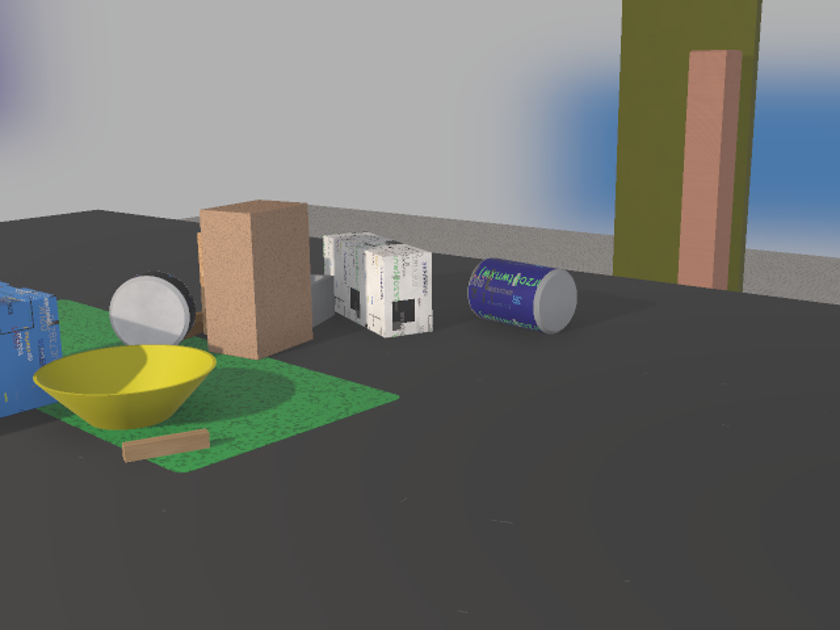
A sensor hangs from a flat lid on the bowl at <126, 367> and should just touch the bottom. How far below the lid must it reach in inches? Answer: About 1.6 inches
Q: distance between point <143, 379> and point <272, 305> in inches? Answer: About 6.9 inches
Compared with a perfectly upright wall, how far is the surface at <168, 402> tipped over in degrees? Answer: About 43 deg
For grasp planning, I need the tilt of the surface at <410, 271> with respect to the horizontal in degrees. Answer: About 90 deg
